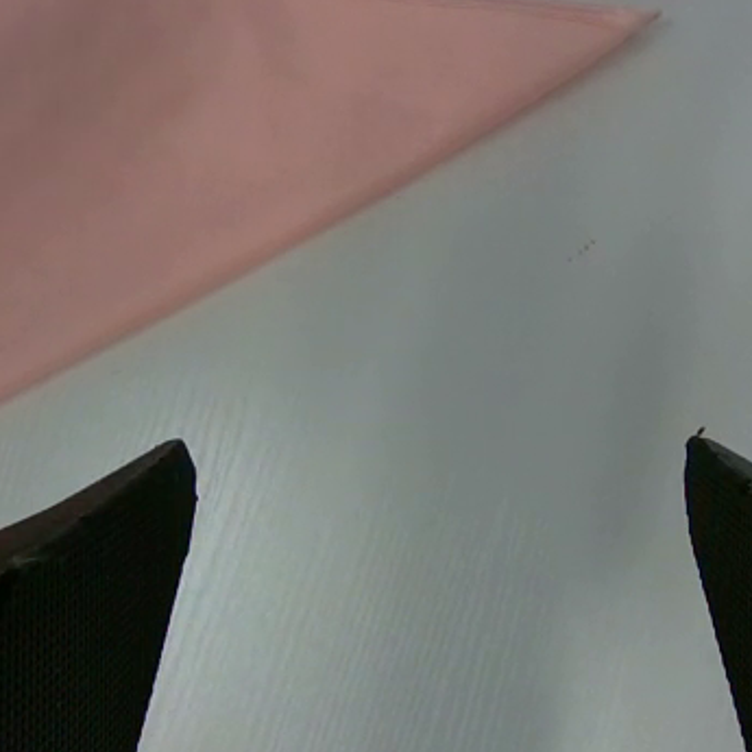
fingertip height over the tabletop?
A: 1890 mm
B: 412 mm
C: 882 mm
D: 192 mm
D
